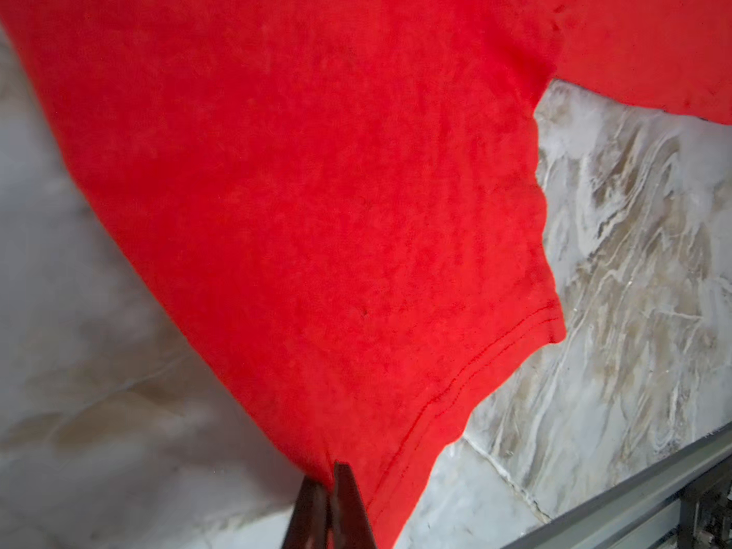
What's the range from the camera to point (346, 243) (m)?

From where the picture was taken, point (346, 243) is about 0.122 m away.

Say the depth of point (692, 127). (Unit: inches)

Point (692, 127) appears at a camera distance of 10.7 in.

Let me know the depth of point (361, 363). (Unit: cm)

The distance between the lens and point (361, 363) is 12.9 cm.

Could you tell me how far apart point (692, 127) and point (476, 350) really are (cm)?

Point (476, 350) lies at a distance from point (692, 127) of about 24.8 cm.

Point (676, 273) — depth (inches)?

Relative to the camera, point (676, 273) sits at a depth of 10.8 in.

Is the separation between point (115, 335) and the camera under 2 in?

No.

